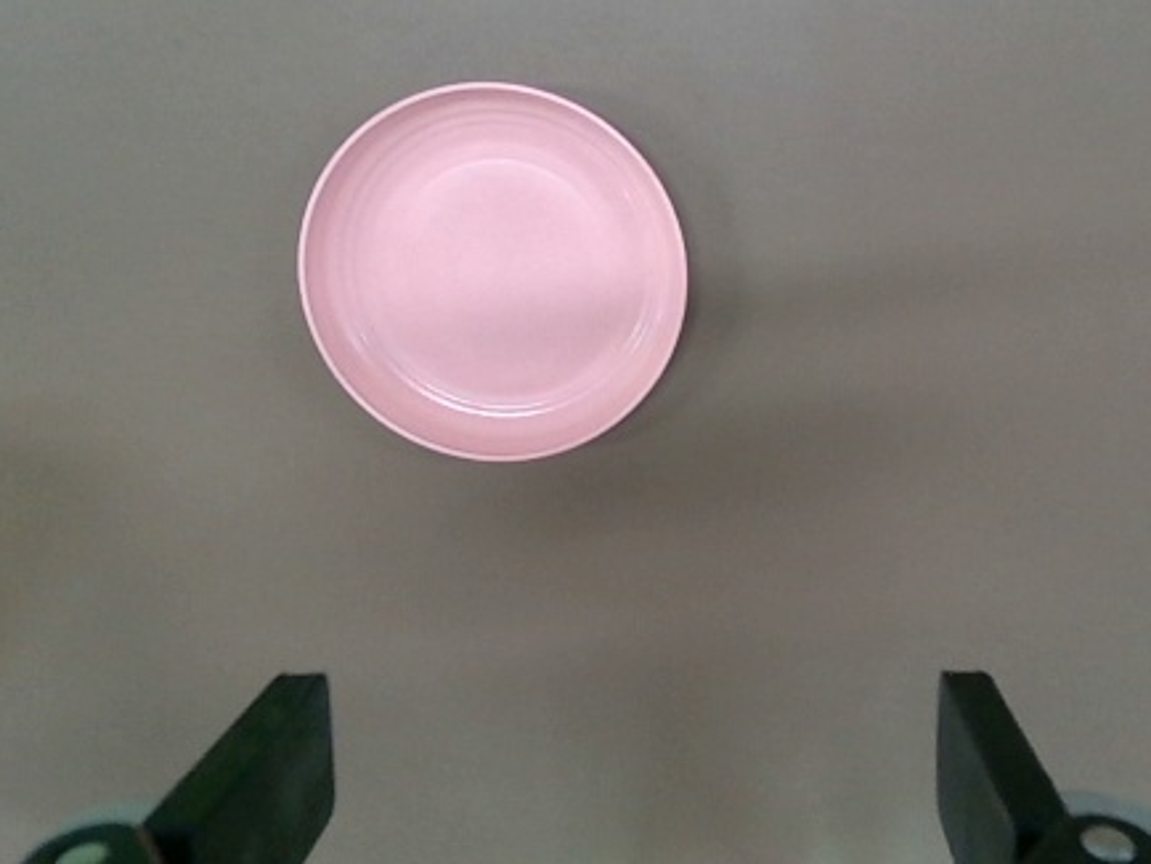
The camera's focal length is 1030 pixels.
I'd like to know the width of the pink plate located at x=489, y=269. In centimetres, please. About 19.8 centimetres.
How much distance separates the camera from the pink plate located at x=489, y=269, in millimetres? 543 millimetres.
